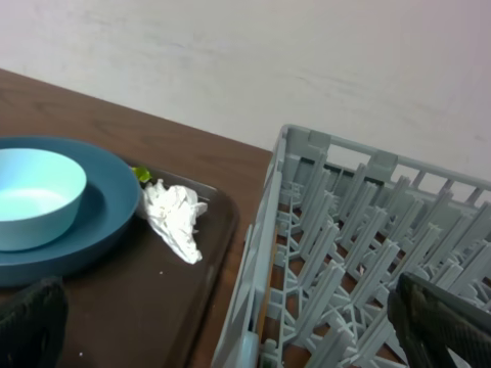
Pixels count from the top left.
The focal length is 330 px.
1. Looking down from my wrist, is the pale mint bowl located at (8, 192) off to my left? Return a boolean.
true
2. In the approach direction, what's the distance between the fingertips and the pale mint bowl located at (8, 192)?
approx. 9.2 inches
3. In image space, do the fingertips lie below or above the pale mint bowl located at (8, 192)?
below
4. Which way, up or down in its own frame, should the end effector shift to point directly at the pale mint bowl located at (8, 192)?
down
